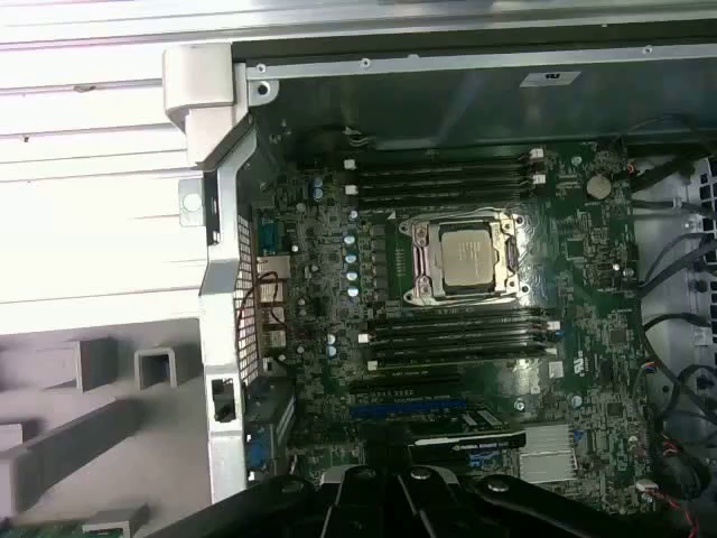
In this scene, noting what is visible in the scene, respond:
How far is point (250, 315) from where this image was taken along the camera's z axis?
0.999 ft

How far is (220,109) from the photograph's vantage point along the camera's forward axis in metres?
0.211

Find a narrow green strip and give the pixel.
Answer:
(65, 532)

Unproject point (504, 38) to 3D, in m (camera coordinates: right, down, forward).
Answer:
(0.072, -0.115, 0.213)

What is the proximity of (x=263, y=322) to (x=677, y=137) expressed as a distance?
1.203ft

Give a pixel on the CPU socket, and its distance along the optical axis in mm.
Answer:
[465,258], 352 mm

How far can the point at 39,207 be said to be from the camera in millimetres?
373

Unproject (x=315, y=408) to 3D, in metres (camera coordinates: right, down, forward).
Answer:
(-0.033, 0.106, 0.353)

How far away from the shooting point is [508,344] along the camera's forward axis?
35.6cm

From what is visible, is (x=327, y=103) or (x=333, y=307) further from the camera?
(x=333, y=307)

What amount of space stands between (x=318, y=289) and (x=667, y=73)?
260 mm

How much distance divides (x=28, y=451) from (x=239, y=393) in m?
0.134

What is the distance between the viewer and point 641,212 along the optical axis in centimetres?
37.6

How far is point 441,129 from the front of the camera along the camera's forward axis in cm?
33.1

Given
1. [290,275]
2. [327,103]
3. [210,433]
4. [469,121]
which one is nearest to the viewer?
[210,433]

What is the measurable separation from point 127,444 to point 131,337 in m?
0.087

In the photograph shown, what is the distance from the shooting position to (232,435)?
0.665 ft

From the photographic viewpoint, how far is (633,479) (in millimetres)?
357

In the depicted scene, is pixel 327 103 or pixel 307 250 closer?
pixel 327 103
